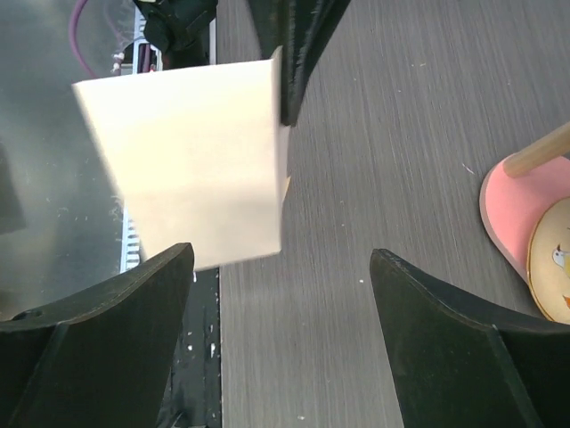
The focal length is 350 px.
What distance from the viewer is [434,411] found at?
0.09m

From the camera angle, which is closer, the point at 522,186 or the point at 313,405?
the point at 313,405

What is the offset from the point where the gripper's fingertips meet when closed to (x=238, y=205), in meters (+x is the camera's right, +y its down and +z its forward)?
(-0.022, -0.022, 0.028)

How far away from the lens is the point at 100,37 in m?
0.54

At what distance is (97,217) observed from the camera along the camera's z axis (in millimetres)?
469

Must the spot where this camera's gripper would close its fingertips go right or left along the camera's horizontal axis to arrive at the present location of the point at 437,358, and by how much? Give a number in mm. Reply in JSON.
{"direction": "right", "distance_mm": 41}

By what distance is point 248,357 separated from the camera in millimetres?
438

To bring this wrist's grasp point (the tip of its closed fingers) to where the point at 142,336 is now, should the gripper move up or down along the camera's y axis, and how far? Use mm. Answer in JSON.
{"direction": "down", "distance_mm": 18}

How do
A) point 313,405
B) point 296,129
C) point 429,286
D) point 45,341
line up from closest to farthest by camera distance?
point 45,341
point 429,286
point 313,405
point 296,129

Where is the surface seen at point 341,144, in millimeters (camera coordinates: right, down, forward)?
(82, -104, 521)

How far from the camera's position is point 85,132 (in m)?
0.50

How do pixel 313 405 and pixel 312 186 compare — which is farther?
pixel 312 186

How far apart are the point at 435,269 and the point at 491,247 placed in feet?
0.30

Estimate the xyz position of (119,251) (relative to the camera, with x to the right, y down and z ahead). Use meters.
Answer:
(-0.221, 0.049, 0.460)

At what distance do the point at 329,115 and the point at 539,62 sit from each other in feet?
1.24

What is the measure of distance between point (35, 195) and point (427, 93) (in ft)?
1.96

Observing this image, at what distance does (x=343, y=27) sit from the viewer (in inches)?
22.63

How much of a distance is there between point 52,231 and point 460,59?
0.67m

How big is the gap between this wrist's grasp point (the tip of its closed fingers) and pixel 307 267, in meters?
0.33

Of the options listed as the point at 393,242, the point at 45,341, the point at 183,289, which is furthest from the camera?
the point at 393,242

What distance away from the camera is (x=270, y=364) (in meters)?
0.44

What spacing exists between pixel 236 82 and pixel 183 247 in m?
0.07

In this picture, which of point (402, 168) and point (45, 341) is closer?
point (45, 341)

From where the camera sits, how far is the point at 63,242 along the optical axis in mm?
458

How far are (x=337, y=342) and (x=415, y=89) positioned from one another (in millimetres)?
403

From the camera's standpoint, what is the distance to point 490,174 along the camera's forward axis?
497 millimetres

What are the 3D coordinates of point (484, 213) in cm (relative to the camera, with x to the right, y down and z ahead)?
(27.8, 0.0, 48.6)
